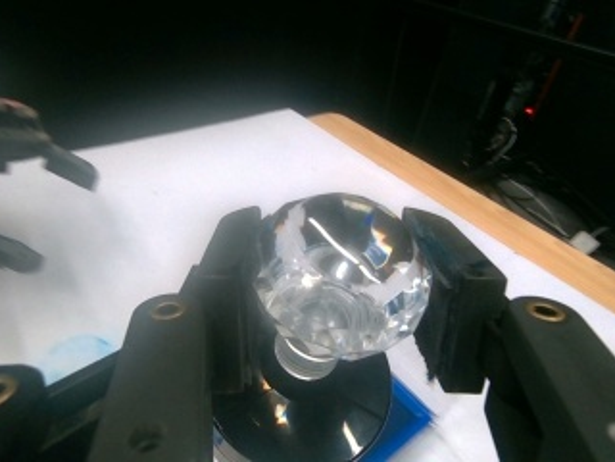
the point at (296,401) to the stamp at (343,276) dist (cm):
4.2
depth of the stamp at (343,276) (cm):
8.1
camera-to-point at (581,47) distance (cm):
96.4
